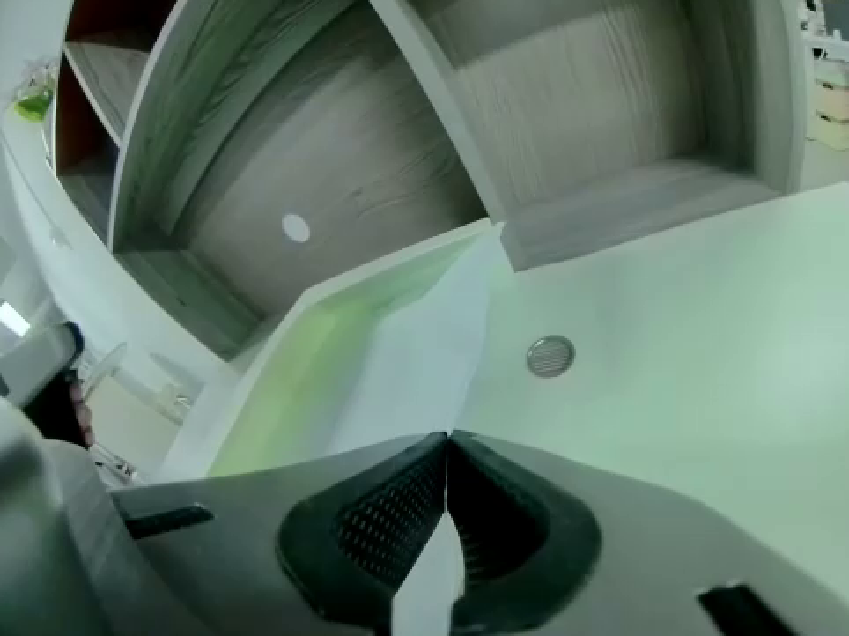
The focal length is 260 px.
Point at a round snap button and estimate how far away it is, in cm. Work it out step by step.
Location: (552, 354)
Endpoints: (527, 356), (573, 356)
Size in pixels = 573 - 527 = 46 px
Real size ~ 2.7 cm
Depth = focal length * real size / size in pixels = 260 * 2.7 / 46 = 15.3 cm
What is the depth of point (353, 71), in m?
0.219
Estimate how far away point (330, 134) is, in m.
0.269
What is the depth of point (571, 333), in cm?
15.2
